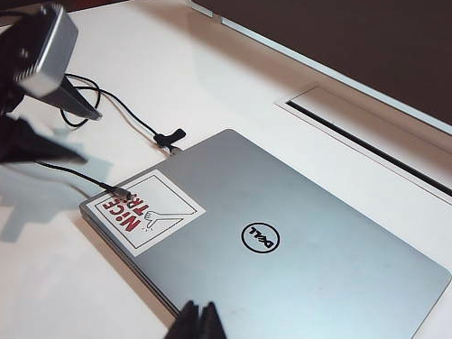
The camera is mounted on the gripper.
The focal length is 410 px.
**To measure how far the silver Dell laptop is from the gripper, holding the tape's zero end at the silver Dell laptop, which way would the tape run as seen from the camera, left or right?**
left

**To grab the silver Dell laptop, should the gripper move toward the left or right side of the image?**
right

